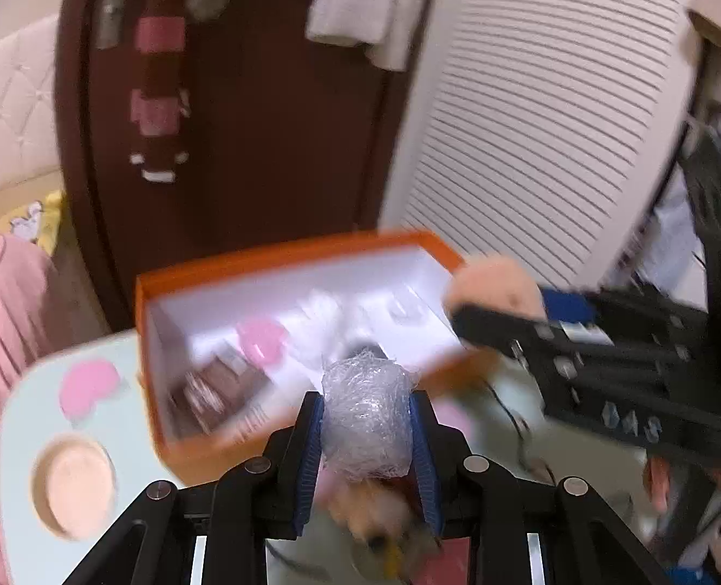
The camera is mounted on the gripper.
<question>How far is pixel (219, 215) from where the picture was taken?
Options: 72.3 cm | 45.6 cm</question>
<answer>72.3 cm</answer>
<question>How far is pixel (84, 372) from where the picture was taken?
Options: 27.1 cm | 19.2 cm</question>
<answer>19.2 cm</answer>
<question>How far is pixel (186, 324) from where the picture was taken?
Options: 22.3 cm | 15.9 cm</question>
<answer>22.3 cm</answer>
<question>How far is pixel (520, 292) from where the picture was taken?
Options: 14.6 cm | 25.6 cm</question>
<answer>14.6 cm</answer>
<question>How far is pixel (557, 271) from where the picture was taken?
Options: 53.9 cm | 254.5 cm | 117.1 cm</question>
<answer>53.9 cm</answer>
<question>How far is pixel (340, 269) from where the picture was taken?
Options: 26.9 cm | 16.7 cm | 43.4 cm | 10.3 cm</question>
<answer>26.9 cm</answer>
